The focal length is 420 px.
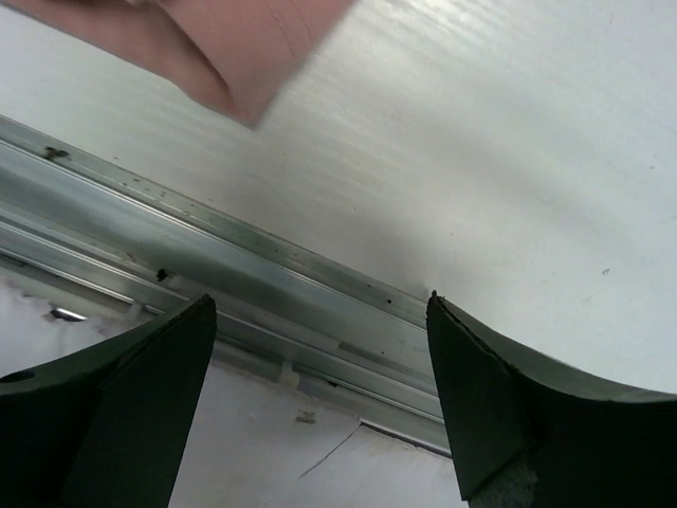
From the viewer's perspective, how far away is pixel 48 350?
0.486 ft

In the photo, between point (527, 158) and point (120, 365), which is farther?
point (527, 158)

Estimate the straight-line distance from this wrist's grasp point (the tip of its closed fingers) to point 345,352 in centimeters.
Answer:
3.0

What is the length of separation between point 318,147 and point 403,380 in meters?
0.10

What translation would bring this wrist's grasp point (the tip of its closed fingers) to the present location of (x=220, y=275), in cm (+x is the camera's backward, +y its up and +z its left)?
(-0.1, 1.1, 3.7)

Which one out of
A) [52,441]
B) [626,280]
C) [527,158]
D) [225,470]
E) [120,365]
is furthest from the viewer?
[225,470]

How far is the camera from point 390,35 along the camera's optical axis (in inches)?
4.57

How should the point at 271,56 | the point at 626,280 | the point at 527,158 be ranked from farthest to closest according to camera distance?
the point at 626,280 > the point at 527,158 > the point at 271,56

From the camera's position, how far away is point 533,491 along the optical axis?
2.85 inches

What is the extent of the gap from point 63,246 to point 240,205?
6.6cm

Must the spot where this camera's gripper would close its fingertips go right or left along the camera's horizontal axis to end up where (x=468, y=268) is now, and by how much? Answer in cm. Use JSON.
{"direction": "right", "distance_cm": 5.3}

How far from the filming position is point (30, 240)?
0.14m

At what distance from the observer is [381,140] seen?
128 mm

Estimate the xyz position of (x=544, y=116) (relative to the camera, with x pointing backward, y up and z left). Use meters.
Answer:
(-0.128, 0.045, -0.064)

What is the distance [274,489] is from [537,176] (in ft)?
0.56

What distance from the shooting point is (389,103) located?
0.406ft

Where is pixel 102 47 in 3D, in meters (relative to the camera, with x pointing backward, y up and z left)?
(-0.113, 0.059, 0.065)

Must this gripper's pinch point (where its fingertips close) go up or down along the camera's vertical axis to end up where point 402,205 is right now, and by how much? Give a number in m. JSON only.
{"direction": "up", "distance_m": 0.035}

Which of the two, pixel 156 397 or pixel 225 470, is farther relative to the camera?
pixel 225 470

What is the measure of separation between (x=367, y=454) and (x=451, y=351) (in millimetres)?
87

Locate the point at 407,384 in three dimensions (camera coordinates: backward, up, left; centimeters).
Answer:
(-17.7, -5.3, -3.0)

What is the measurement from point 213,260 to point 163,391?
54mm

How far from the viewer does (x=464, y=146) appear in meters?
0.13

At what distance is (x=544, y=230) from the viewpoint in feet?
0.47

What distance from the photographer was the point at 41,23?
0.11 metres

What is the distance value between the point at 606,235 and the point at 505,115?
0.199 feet

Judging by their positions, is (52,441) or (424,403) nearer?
(52,441)
